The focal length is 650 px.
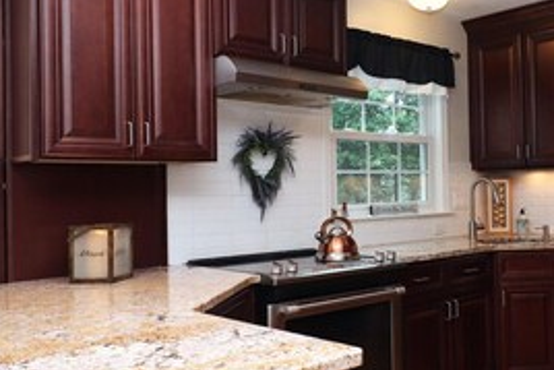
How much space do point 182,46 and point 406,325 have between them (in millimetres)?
1733

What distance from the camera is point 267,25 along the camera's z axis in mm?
3085

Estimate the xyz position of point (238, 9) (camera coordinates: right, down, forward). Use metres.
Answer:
(-0.15, -0.79, 3.01)

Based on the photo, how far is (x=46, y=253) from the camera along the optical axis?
289cm

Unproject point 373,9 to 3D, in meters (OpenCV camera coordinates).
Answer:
(0.61, -1.09, 3.99)

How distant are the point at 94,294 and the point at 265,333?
1027 millimetres

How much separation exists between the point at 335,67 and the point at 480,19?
1.65 metres

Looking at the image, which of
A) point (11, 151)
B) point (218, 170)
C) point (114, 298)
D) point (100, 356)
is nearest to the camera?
point (100, 356)

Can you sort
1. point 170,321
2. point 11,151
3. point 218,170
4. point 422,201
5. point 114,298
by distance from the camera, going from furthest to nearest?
point 422,201, point 218,170, point 11,151, point 114,298, point 170,321

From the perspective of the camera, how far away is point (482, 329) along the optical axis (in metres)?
3.65

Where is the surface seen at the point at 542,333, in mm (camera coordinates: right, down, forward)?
(1584, 892, 3632)

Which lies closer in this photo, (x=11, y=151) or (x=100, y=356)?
(x=100, y=356)

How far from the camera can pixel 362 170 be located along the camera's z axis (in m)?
4.03

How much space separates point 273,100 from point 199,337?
2.02 metres

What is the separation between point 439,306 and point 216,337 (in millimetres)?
2149

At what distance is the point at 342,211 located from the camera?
12.3 feet

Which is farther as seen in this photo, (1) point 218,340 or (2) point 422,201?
(2) point 422,201

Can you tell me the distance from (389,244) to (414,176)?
0.57 m

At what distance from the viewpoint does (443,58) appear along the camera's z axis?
4276 millimetres

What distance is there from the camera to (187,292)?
2336 mm

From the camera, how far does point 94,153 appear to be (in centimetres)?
265

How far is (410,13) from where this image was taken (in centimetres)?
420

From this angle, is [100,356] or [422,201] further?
[422,201]
